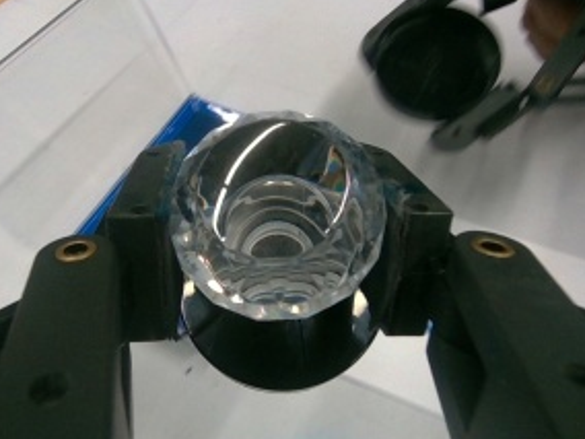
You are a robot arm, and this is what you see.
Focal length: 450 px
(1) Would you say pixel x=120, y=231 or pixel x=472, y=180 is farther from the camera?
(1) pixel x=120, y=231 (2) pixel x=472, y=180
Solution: (2)
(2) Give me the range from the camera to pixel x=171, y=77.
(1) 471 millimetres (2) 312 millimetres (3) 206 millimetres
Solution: (2)
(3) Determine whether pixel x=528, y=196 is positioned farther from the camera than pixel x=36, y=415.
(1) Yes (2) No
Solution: (1)
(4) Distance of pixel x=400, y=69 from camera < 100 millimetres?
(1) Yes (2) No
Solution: (2)
